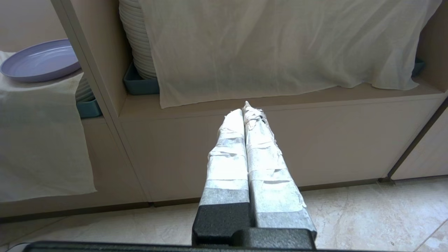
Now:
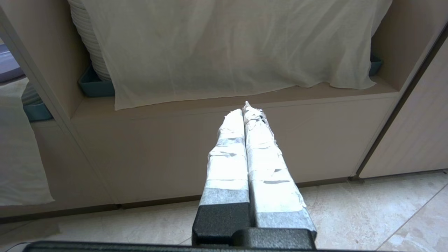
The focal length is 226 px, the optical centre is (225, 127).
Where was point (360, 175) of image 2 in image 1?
[392, 177]
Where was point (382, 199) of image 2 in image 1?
[414, 201]
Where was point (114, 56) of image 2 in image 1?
[163, 54]
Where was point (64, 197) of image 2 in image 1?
[100, 194]
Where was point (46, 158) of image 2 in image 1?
[90, 155]
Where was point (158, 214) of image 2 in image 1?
[189, 212]
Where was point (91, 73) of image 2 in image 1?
[132, 70]
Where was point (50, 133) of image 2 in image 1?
[97, 130]
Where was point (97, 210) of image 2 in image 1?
[129, 207]
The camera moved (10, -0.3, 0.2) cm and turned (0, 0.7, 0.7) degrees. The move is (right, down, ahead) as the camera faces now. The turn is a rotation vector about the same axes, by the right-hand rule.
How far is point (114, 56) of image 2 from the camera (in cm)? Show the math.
Same point in image 1: (163, 54)
Lens distortion: small
Corrected for the turn = (163, 54) rotated by (0, -0.7, -0.7) degrees = (159, 55)
Disparity in x = 159 − 114 = 45 px
Pixels from centre = 159 − 225 = -66 px
Depth = (focal length × move right − pixels from centre × move ahead) ÷ disparity = (226 × 10 − (-66) × 0.2) ÷ 45 = (2260 − (-13.2)) ÷ 45 = 2273.2 ÷ 45 = 50.5 cm
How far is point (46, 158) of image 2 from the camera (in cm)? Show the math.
Same point in image 1: (90, 155)
Lens distortion: small
Corrected for the turn = (90, 155) rotated by (0, -0.7, -0.7) degrees = (87, 157)
Disparity in x = 87 − 46 = 41 px
Pixels from centre = 87 − 225 = -138 px
Depth = (focal length × move right − pixels from centre × move ahead) ÷ disparity = (226 × 10 − (-138) × 0.2) ÷ 41 = (2260 − (-27.6)) ÷ 41 = 2287.6 ÷ 41 = 55.8 cm
